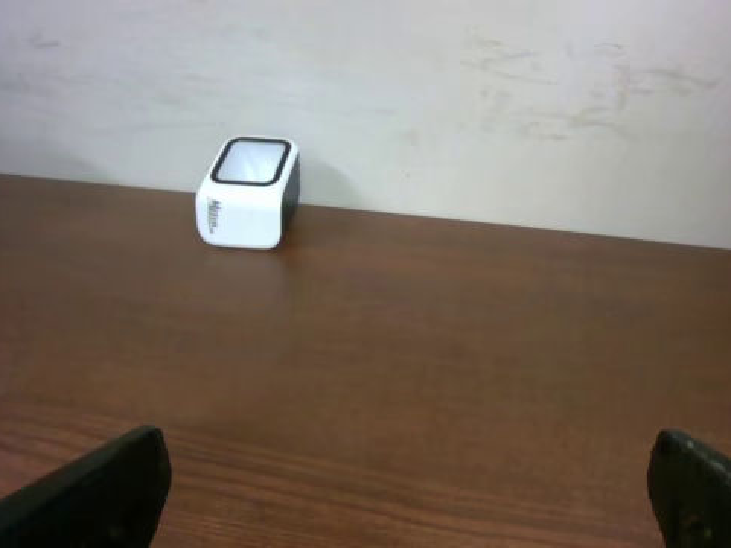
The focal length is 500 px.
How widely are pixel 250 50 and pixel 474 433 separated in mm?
491

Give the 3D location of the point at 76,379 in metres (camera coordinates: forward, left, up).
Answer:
(0.366, 0.203, -0.075)

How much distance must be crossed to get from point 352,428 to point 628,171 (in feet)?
1.472

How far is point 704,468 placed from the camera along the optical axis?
0.074 metres

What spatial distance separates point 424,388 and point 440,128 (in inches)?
13.34

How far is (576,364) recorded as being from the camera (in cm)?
38.2

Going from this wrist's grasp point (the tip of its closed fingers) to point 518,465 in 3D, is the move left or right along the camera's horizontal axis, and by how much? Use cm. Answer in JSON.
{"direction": "right", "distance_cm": 8.7}

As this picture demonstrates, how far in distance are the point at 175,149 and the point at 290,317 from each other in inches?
13.78

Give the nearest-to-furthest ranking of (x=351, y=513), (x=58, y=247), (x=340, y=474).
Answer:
1. (x=351, y=513)
2. (x=340, y=474)
3. (x=58, y=247)

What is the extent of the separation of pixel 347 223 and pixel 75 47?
15.42 inches

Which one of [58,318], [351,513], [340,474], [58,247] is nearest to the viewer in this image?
[351,513]

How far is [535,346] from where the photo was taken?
1.323 feet

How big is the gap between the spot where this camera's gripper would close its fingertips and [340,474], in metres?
0.218

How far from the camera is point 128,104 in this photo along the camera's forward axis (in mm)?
645

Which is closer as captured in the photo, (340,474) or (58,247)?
(340,474)

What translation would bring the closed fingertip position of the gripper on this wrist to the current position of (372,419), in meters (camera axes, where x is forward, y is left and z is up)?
(0.237, 0.003, -0.063)

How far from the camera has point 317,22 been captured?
1.804 ft

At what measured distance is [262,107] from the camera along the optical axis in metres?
0.609

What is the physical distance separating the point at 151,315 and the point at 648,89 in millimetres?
548

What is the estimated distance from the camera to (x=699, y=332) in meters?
0.421

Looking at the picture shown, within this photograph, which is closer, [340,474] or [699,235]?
[340,474]

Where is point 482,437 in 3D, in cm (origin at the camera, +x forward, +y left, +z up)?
(31.8, -7.7, -10.7)

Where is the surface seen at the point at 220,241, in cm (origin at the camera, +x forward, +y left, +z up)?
(54.2, 15.4, 3.5)

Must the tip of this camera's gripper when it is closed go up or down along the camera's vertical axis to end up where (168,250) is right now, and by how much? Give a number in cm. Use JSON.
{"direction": "up", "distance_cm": 6.0}

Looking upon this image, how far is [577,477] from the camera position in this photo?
0.952 feet

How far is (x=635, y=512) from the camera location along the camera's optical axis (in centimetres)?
26.8

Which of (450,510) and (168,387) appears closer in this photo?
(450,510)
